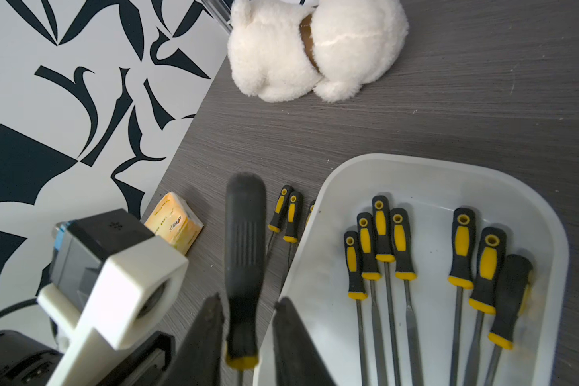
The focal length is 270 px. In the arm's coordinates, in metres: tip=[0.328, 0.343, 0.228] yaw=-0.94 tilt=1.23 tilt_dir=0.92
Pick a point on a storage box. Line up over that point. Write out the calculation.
Storage box: pixel (421, 165)
Spot straight below the gripper: (409, 353)
Offset right in the picture ≈ 0.063 m
Offset up in the picture ≈ 0.116 m
Picture right, in the arm's axes = (cos(yaw), sin(yaw)) = (cos(-0.94), sin(-0.94)) = (0.590, -0.808)
Picture up, in the arm's axes = (-sin(yaw), cos(yaw)) = (0.808, 0.590)
Move = offset right × picture right + offset up × picture up = 0.063 × (0.590, -0.808) + 0.116 × (0.808, 0.590) = (0.131, 0.018) m
New position = tip + move = (0.328, 0.343) + (0.131, 0.018) = (0.459, 0.361) m
Distance to move = √(0.131² + 0.018²) = 0.132 m
Lined up to begin with (within 0.02 m)? 0.132 ≥ 0.02, so no
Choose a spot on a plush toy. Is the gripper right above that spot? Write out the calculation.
Plush toy: pixel (314, 35)
Spot straight below the gripper: (409, 353)
Offset right in the picture ≈ 0.016 m (measured in the arm's xy plane; from this camera angle, the point appears left of the landing spot)
Offset up in the picture ≈ 0.293 m
Picture right, in the arm's axes = (cos(yaw), sin(yaw)) = (cos(-0.94), sin(-0.94)) = (0.590, -0.808)
Picture up, in the arm's axes = (-sin(yaw), cos(yaw)) = (0.808, 0.590)
Move = offset right × picture right + offset up × picture up = 0.016 × (0.590, -0.808) + 0.293 × (0.808, 0.590) = (0.246, 0.160) m
New position = tip + move = (0.328, 0.343) + (0.246, 0.160) = (0.574, 0.503) m
Distance to move = √(0.246² + 0.160²) = 0.293 m
Lined up (within 0.02 m)? 0.293 ≥ 0.02, so no
